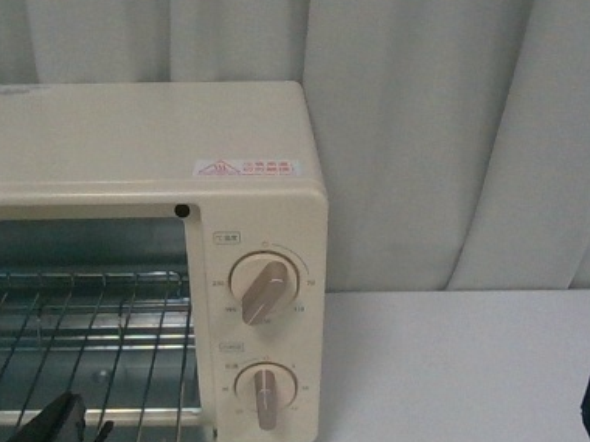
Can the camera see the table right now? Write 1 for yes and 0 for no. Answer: 1
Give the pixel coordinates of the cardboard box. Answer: I can't spot any cardboard box.
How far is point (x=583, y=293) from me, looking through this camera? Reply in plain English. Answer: From the viewpoint of this photo, point (x=583, y=293) is 61.1 cm away.
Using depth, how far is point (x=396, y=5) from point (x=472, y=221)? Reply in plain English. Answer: The distance of point (x=396, y=5) from point (x=472, y=221) is about 20.3 cm.
